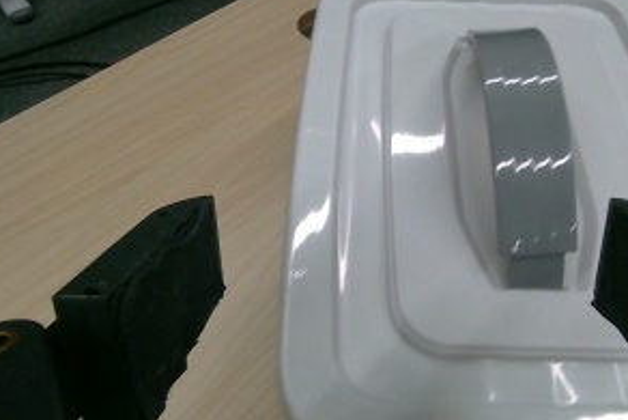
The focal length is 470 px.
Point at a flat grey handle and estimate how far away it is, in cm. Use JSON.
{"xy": [530, 145], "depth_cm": 15.8}
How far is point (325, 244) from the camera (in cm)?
16.1
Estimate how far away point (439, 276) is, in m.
0.162
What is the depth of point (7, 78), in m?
1.251
